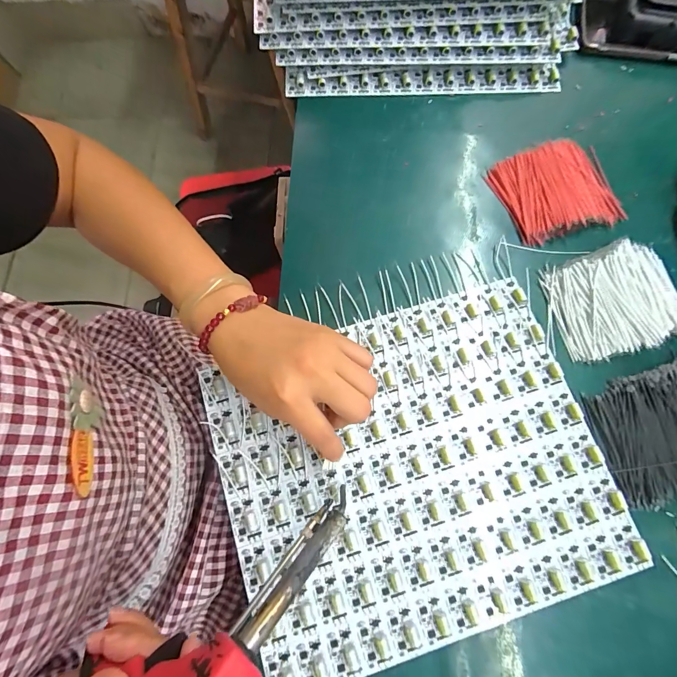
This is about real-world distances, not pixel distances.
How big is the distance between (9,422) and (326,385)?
16.8 cm

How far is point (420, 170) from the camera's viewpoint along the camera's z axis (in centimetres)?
35.4

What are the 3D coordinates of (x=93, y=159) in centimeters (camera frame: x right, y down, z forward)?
(-20.9, -15.2, 30.3)

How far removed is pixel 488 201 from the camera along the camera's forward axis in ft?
1.13

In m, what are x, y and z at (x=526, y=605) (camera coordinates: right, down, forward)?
(0.136, 0.194, 0.259)

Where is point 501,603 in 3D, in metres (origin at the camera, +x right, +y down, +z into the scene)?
(0.118, 0.193, 0.259)

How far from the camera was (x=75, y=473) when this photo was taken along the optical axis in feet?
0.70

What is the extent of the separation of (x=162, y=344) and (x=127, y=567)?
227mm

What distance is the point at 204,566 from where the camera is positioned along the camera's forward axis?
334mm

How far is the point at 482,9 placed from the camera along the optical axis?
0.35 m

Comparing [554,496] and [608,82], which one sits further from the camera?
[608,82]

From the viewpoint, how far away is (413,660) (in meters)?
0.25

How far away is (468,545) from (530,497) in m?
0.06

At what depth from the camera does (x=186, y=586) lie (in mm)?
320

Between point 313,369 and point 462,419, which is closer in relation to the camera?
point 313,369

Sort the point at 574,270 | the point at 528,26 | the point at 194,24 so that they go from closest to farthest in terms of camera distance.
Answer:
the point at 574,270, the point at 528,26, the point at 194,24

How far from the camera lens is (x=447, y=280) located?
0.33 metres

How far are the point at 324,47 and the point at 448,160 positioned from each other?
0.17 metres

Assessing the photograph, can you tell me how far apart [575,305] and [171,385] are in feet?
1.35

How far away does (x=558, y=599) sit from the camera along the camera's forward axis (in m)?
0.26

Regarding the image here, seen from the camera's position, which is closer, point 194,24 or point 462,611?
point 462,611

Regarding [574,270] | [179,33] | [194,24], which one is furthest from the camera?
[194,24]

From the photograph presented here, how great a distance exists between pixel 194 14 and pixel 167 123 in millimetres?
442
